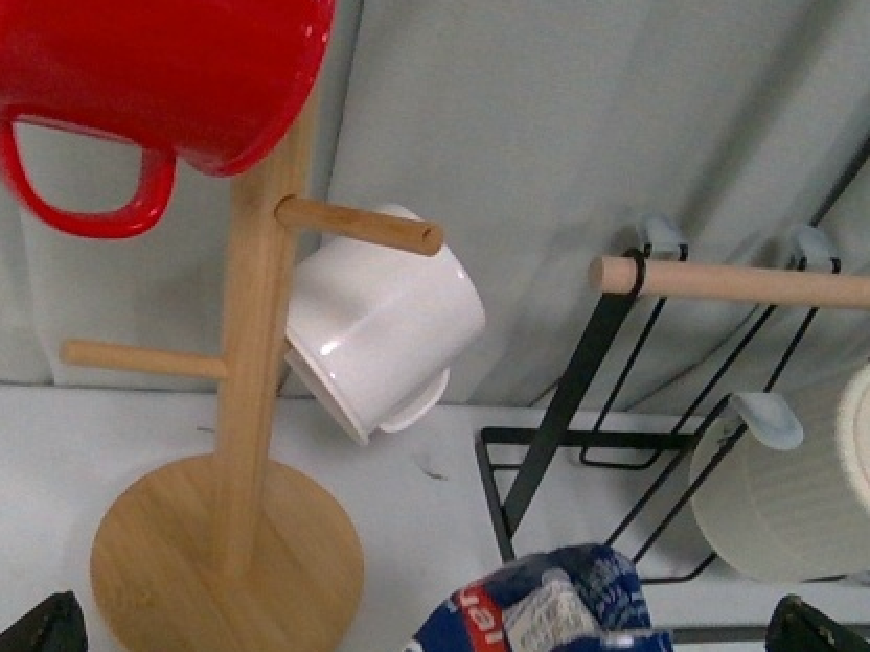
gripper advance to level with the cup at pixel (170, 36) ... 10.2 cm.
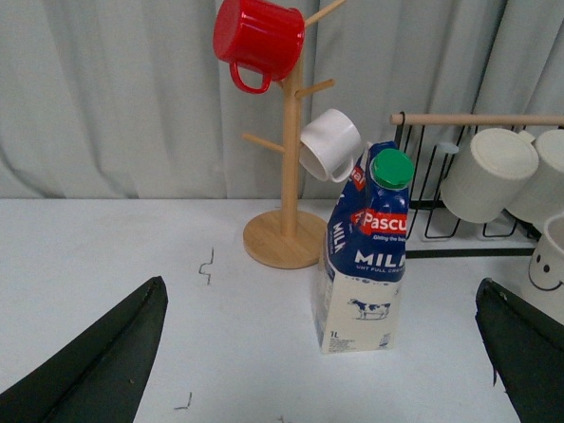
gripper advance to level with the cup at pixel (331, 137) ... 36.2 cm.
